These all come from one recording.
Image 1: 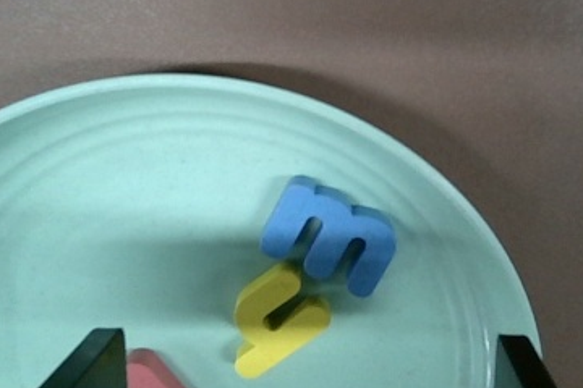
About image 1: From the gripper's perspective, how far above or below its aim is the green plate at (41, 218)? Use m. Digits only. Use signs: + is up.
0.03
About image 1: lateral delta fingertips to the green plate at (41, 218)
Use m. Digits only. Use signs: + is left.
0.08
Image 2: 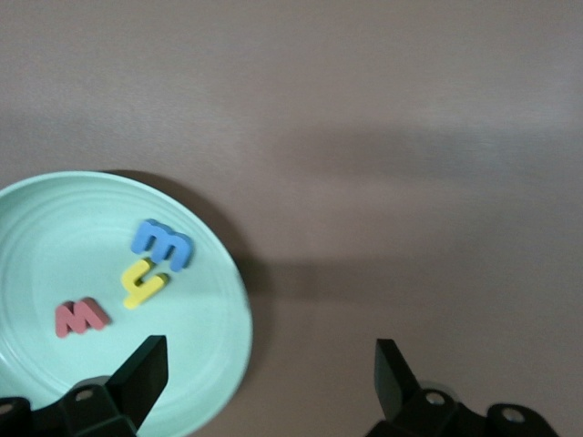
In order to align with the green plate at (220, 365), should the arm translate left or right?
left
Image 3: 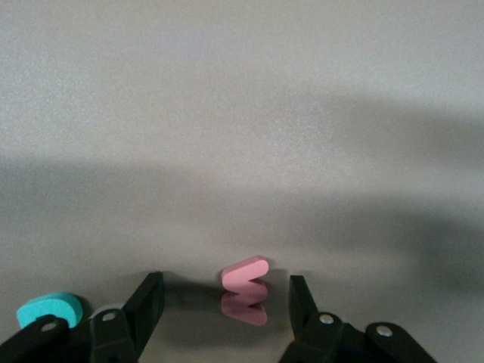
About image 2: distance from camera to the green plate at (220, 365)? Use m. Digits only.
0.25
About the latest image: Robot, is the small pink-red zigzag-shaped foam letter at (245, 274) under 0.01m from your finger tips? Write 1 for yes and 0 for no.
0
